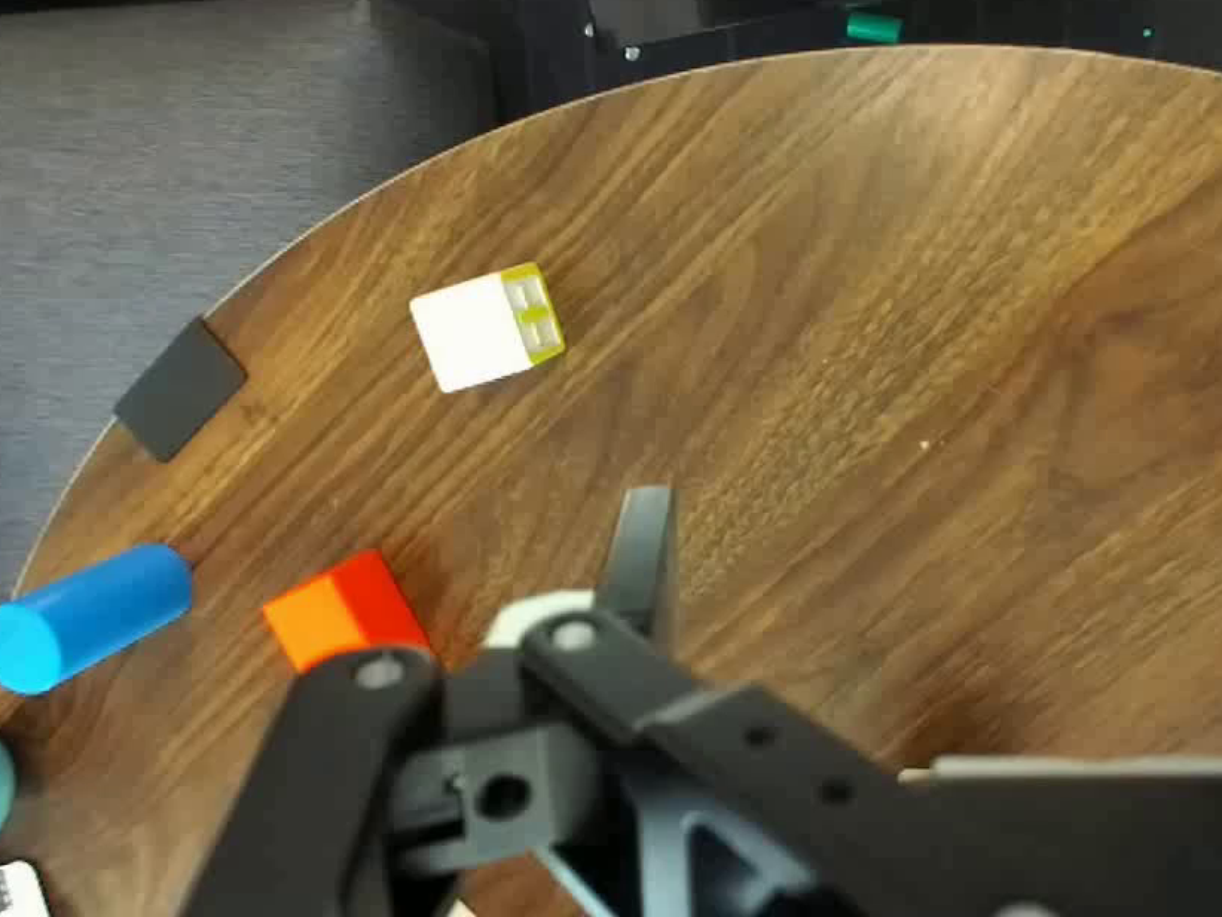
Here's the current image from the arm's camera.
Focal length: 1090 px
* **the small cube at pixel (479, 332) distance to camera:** 0.325 meters
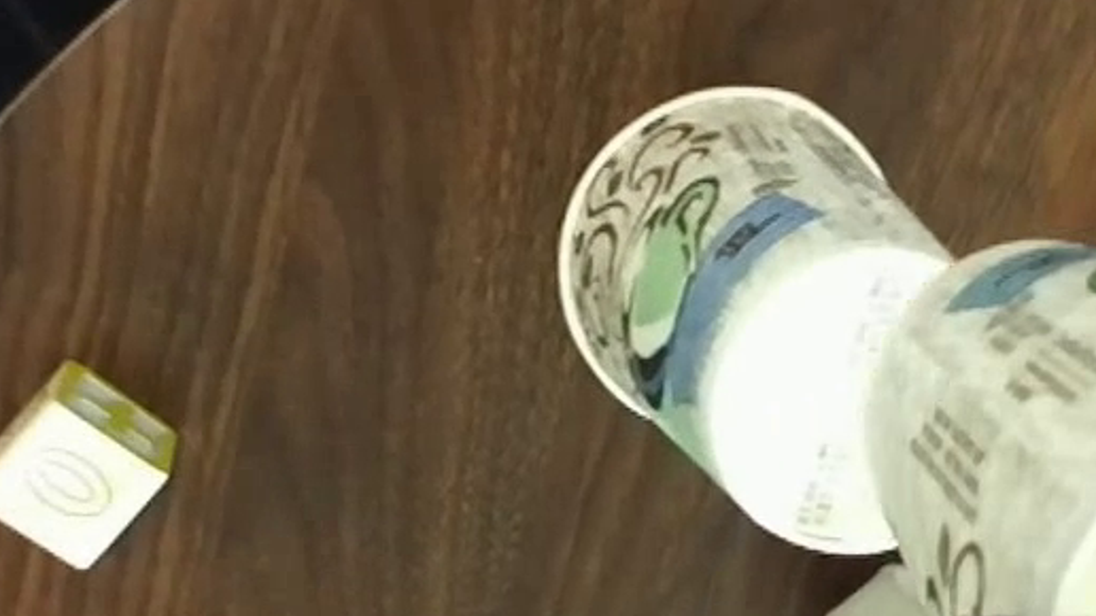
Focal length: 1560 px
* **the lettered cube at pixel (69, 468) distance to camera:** 0.346 meters
